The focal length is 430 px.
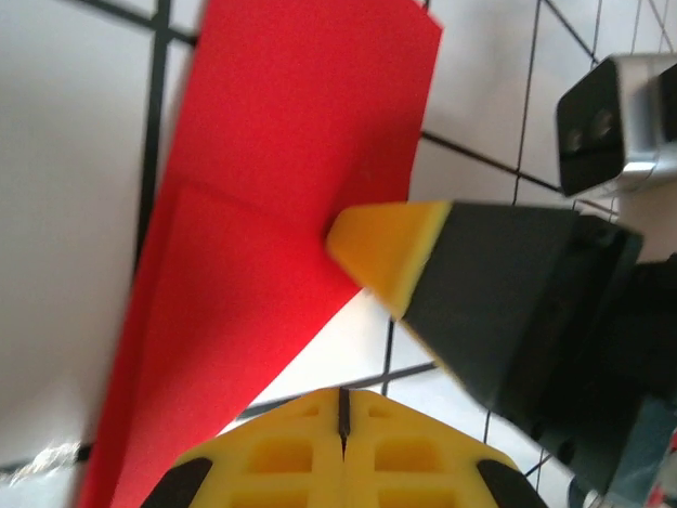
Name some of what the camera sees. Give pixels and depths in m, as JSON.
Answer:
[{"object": "paper", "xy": [287, 155], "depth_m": 0.128}]

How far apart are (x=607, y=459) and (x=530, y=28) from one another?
222mm

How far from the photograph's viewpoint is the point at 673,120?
4.98 inches

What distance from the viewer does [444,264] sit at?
11.5cm

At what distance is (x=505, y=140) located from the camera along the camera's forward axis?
0.737 ft

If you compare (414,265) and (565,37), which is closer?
(414,265)

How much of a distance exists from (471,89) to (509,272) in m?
0.116

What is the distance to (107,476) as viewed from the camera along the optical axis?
0.102 meters

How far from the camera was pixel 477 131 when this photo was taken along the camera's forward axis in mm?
203

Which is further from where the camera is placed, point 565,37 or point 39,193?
point 565,37

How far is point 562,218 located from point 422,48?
0.303 feet

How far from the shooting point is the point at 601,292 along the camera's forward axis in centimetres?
11.8

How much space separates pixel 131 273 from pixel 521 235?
0.327ft

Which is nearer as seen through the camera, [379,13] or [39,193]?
[39,193]

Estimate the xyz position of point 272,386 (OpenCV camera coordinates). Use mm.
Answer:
(-21, 42, 135)

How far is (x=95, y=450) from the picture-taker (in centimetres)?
9.9

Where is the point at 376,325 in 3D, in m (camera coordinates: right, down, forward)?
(0.015, 0.028, 0.167)

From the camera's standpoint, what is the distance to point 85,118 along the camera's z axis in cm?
9.1
